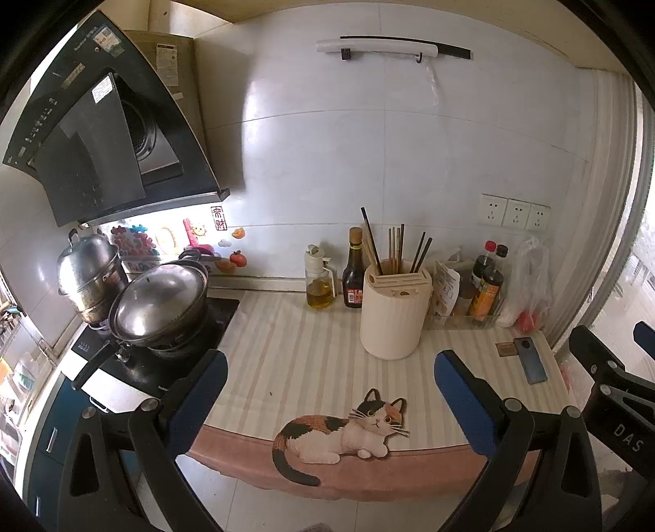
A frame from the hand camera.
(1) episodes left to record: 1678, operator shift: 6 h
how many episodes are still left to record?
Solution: There are 1678 episodes left to record.
(2) which is nearer, the surface at x=188, y=338 or the surface at x=448, y=364
Solution: Should be the surface at x=448, y=364.
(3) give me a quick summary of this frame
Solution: A fisheye view of a kitchen corner with pots on a black cooktop, a range hood, and a striped counter holding bottles and a utensil holder, with gripper jaws in the foreground.
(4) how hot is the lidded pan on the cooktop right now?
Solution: Can't tell from a photo.
(5) How far would I have to move to get from the bench seen at x=287, y=348 to the surface at x=516, y=127 in a straight line?
Solution: About 30.6 inches.
(6) How far from the camera would you say the chopsticks seen at x=395, y=250 is?
Solution: 20.6 inches.
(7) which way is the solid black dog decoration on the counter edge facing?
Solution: It's not a solid black dog but a calico cat, and its head is at the right end.
(8) i need the depth for the surface at x=219, y=322
Solution: Roughly 26.0 inches.
